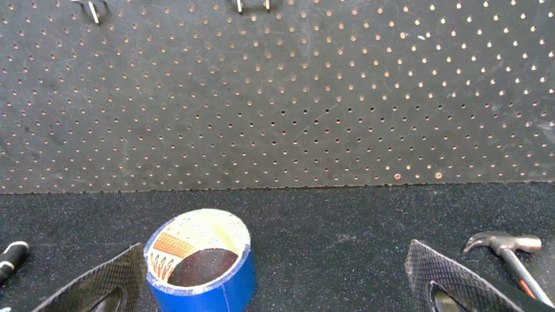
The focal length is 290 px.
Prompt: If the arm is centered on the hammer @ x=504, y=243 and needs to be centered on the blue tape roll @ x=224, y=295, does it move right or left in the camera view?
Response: left

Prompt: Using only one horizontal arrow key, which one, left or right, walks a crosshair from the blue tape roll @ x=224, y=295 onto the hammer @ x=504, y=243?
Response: right

